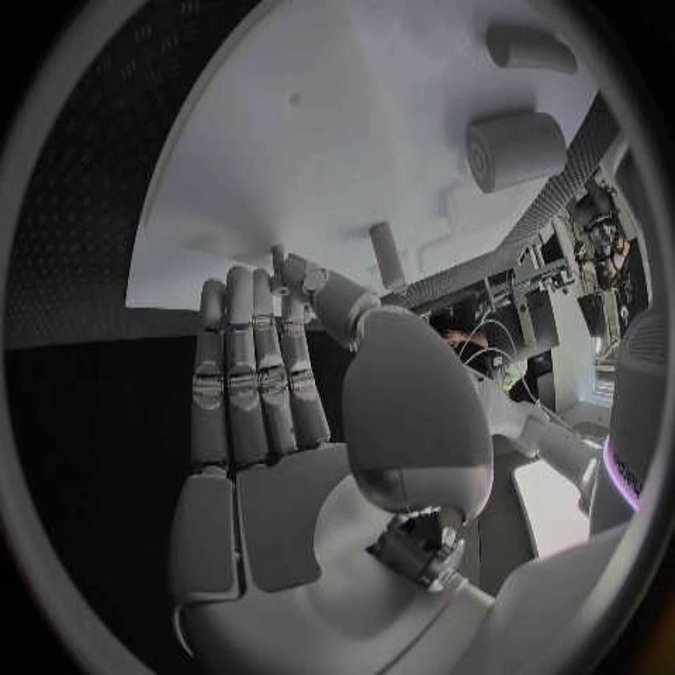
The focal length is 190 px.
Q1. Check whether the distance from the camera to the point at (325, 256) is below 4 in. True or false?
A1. false

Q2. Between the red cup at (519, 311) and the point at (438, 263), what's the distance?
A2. I'd need a view that shows the red cup, and this one doesn't.

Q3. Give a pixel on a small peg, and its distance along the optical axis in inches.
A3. (384, 256), 4.7 in

